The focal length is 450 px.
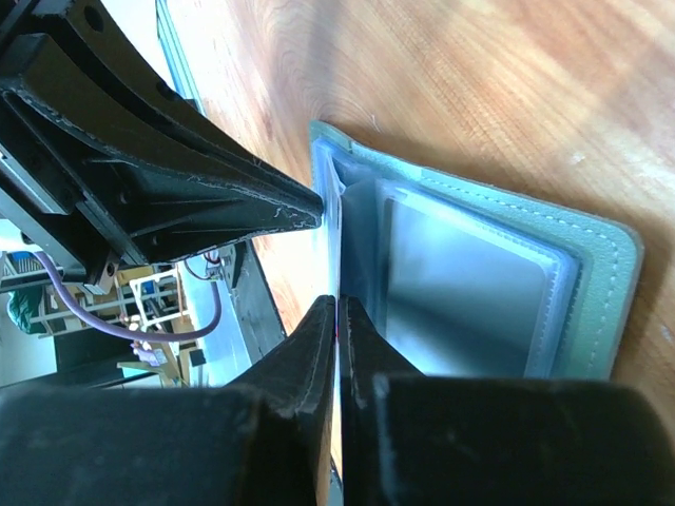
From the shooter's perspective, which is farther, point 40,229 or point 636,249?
point 40,229

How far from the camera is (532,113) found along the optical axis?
0.102 m

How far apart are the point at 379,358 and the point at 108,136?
0.373 ft

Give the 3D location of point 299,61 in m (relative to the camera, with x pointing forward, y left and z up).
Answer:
(0.214, 0.018, 0.091)

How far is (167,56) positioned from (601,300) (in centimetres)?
62.2

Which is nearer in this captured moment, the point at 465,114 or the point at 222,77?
the point at 465,114

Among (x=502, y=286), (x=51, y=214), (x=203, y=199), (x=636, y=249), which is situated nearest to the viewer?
(x=636, y=249)

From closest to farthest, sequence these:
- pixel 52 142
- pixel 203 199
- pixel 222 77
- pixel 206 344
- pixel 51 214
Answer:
pixel 52 142 → pixel 51 214 → pixel 203 199 → pixel 222 77 → pixel 206 344

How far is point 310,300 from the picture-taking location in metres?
0.263

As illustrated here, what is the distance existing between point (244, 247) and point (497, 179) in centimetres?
29.0

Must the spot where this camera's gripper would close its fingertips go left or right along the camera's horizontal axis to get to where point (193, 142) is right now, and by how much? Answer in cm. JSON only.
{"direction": "left", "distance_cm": 4.9}

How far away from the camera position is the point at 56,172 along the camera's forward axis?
14.8cm

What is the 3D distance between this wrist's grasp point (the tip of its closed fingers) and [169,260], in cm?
8.6

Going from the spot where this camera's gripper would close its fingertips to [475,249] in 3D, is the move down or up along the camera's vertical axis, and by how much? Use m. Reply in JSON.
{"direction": "up", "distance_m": 0.018}

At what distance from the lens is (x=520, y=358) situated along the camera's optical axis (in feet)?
0.362

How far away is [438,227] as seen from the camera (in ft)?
0.420

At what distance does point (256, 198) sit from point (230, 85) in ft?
0.622

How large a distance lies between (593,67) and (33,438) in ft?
0.339

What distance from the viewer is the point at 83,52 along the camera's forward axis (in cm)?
14.4

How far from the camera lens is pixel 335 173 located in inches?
7.09

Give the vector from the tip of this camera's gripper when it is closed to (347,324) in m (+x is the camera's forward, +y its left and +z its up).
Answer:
(-0.039, -0.009, 0.000)

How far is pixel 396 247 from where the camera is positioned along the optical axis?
148 mm

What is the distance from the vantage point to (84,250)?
0.179 meters

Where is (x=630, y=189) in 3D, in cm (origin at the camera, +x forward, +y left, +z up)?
(8.6, -5.6, 1.2)

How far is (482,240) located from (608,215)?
30 millimetres

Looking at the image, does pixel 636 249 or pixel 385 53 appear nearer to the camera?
pixel 636 249

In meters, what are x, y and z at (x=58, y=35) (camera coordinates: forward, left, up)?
(0.140, 0.088, 0.069)
